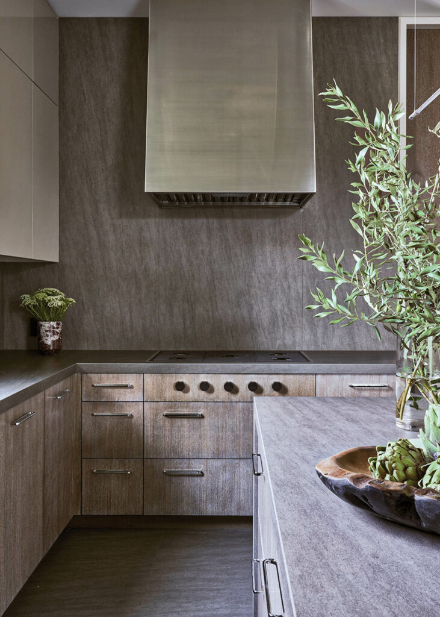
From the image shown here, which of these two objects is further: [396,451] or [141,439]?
[141,439]

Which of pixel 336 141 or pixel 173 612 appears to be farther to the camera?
pixel 336 141

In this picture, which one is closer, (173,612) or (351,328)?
(173,612)

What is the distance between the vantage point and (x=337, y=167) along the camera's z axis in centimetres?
304

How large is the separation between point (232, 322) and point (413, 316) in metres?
2.14

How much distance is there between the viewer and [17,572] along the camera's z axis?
185cm

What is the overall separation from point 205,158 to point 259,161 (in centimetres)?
28

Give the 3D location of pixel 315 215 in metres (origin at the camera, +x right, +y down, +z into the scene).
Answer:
(0.59, -0.57, 3.07)

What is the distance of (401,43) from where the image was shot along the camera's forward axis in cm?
300

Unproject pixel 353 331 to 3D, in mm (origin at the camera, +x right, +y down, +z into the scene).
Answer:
(822, 143, 3098)

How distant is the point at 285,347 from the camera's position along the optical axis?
3.08 m

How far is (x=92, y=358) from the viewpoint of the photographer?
2.65 metres

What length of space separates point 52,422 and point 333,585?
1.81 metres

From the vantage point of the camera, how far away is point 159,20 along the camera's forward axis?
264 cm

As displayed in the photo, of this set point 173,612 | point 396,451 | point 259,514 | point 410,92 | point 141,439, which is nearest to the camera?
point 396,451

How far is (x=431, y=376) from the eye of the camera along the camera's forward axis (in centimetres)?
108

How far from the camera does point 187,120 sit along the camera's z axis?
8.61 feet

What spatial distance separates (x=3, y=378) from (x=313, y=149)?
6.16 feet

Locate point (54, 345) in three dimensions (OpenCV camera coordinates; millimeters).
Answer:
(-926, 207, 2805)

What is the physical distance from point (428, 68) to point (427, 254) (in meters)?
2.70

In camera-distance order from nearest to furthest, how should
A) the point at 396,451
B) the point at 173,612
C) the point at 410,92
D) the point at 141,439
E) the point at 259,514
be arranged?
the point at 396,451 < the point at 259,514 < the point at 173,612 < the point at 141,439 < the point at 410,92

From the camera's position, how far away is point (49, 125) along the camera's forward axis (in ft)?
9.37

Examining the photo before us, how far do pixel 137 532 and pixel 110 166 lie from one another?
2.08m
